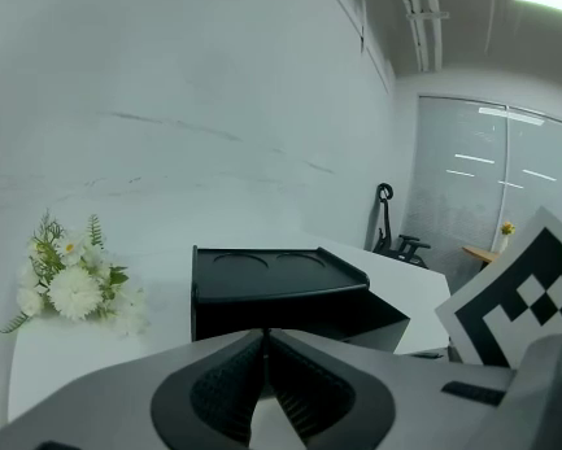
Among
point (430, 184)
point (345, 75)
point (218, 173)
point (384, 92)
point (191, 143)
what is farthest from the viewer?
point (430, 184)

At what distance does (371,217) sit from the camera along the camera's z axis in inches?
75.92

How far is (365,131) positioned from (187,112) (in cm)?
128.5

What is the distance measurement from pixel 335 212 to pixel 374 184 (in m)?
0.900

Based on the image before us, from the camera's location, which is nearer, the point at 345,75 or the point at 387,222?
the point at 345,75

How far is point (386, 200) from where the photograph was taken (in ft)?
6.248

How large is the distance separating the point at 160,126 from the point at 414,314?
608 mm

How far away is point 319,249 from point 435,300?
29.7 centimetres

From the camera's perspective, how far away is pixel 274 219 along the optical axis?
697 millimetres

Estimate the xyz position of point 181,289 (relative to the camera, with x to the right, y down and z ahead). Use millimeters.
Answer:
(-160, 104, 281)

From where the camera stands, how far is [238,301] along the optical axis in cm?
18.0

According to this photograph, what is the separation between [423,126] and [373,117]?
1.097 meters

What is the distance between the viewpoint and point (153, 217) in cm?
36.9

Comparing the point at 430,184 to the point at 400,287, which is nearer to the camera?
the point at 400,287

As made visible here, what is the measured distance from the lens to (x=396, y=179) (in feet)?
7.063

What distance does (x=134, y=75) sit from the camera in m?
0.267

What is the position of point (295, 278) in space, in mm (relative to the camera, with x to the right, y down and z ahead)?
(19, 69, 247)

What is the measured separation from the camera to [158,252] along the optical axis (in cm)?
39.2

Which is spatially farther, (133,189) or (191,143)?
(191,143)

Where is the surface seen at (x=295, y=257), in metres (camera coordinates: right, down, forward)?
(0.024, 0.054, 0.324)

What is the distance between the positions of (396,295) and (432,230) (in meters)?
2.197

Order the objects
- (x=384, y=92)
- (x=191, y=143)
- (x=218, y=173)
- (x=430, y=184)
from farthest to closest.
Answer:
(x=430, y=184) → (x=384, y=92) → (x=218, y=173) → (x=191, y=143)

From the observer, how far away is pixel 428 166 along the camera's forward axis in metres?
1.941
